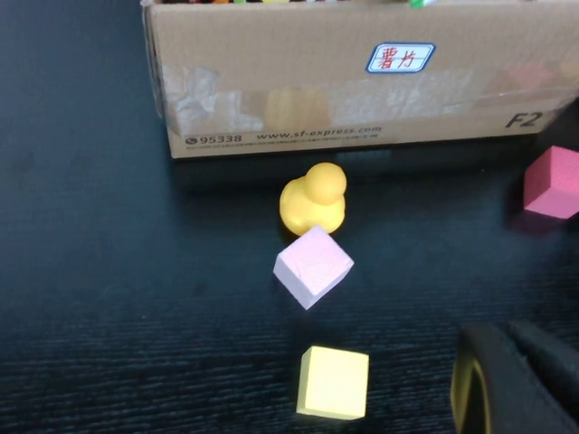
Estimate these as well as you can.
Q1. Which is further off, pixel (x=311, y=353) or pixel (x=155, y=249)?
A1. pixel (x=155, y=249)

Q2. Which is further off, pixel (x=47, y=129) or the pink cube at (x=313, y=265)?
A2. pixel (x=47, y=129)

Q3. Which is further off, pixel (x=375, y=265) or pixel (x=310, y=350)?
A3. pixel (x=375, y=265)

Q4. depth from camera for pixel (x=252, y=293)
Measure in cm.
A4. about 38.0 centimeters

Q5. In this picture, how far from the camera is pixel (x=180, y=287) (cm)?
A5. about 37.5 centimeters

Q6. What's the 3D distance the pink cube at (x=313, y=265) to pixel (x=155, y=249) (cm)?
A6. about 11.4 centimeters

